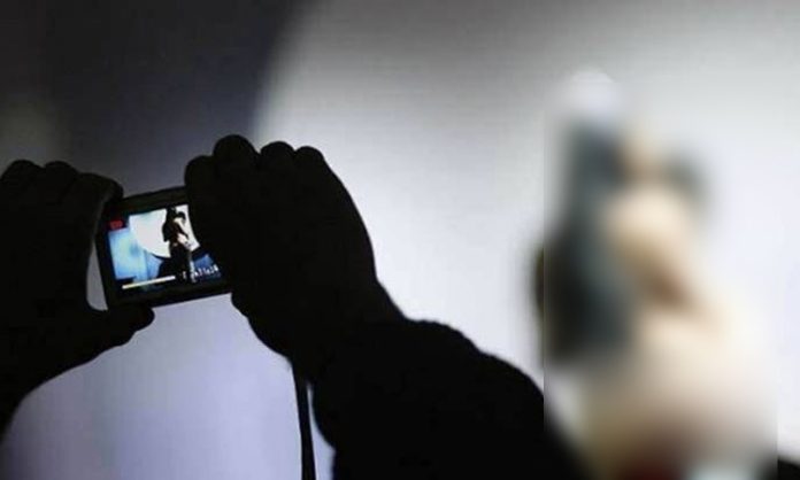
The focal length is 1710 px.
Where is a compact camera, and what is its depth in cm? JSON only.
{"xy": [154, 253], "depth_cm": 88.4}
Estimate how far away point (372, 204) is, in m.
0.94
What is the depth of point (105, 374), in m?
0.98
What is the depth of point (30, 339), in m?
0.88
